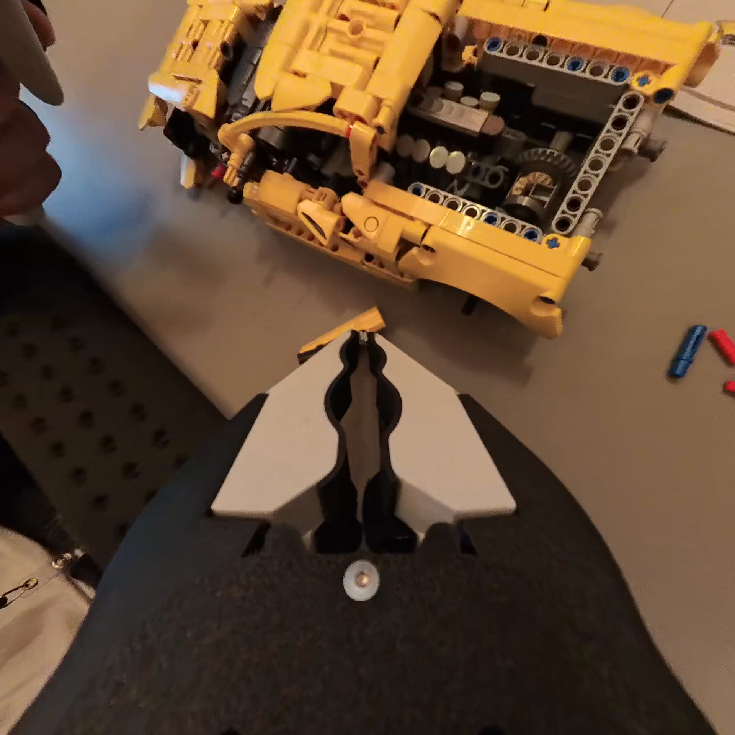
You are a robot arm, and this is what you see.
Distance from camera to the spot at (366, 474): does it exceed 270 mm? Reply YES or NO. NO
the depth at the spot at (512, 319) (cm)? 15.5 cm
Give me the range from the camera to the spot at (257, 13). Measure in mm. 151 mm
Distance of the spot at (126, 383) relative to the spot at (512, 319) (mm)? 217 mm
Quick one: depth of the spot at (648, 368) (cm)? 14.1 cm
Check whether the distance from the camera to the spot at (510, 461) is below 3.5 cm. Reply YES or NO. NO
